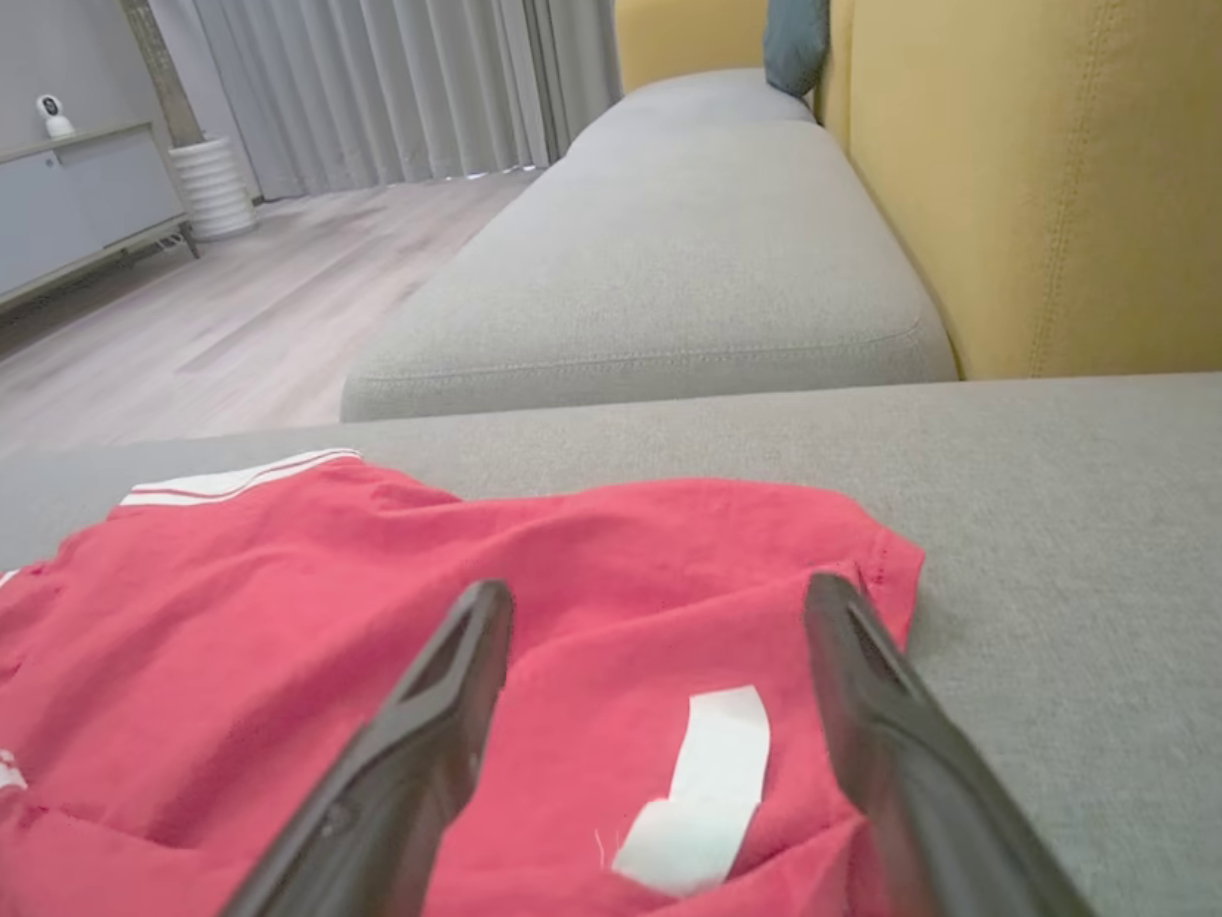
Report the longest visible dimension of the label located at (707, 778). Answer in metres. ~0.061 metres.
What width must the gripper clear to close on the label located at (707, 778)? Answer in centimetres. ~2.4 centimetres.
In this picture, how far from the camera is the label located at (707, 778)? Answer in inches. ~7.6 inches.
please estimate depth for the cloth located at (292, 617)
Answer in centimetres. ~28.4 centimetres.
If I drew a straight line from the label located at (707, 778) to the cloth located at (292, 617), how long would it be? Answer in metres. ~0.183 metres.
